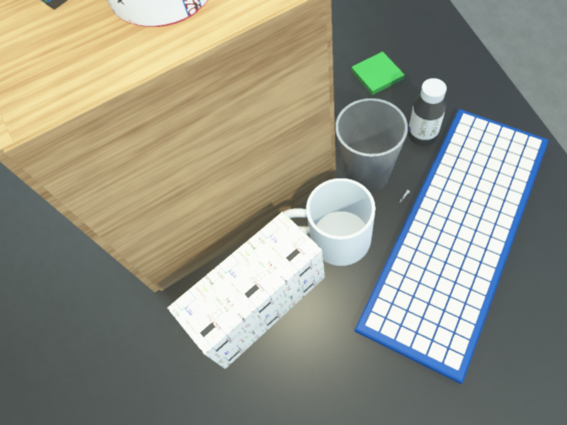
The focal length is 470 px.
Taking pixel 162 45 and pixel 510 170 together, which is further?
pixel 510 170

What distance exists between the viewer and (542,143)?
617mm

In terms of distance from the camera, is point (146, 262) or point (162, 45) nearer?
point (162, 45)

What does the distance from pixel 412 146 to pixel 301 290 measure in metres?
0.270

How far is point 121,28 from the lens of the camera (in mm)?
375

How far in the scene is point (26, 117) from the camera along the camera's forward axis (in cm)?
34.2

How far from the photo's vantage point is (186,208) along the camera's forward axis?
0.493m

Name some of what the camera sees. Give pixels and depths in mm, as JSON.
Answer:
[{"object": "keyboard", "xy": [454, 245], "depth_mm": 562}, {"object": "mug", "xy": [340, 218], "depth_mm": 611}, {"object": "cup", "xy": [370, 137], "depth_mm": 617}, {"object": "box", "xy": [250, 290], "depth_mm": 488}]

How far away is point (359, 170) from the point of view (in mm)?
571

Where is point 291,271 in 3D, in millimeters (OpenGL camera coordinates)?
(9, -62, -493)

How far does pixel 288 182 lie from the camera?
0.568 meters

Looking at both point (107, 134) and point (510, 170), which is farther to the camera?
point (510, 170)

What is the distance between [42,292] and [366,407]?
427mm

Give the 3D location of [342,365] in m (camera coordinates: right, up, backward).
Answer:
(0.067, -0.176, -0.530)

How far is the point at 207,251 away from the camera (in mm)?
588

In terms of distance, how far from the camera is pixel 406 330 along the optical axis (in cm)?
52.2

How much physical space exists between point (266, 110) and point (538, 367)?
410mm

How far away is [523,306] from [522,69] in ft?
5.442
